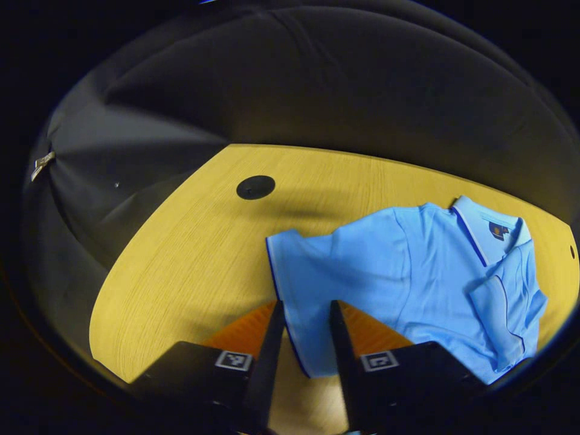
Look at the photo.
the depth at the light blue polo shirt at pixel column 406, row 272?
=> Estimated at 14.9 centimetres.
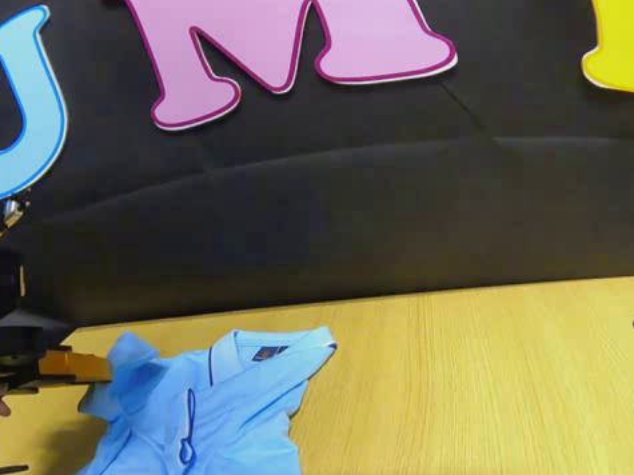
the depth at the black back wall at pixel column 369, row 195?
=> Estimated at 51.2 centimetres.
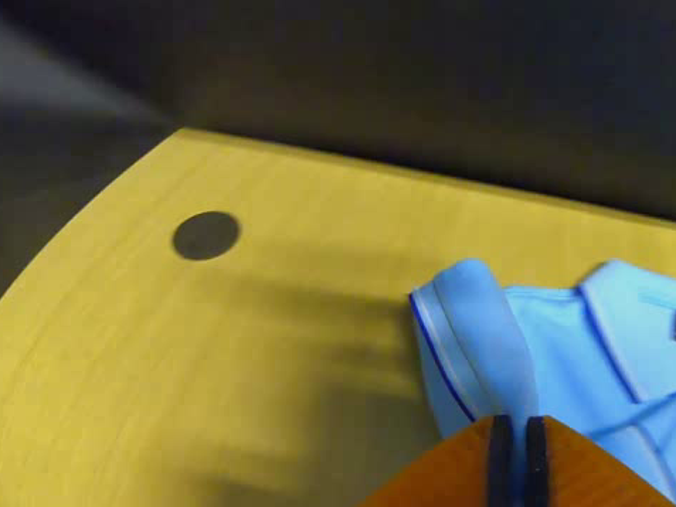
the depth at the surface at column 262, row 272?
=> Estimated at 31.9 centimetres.
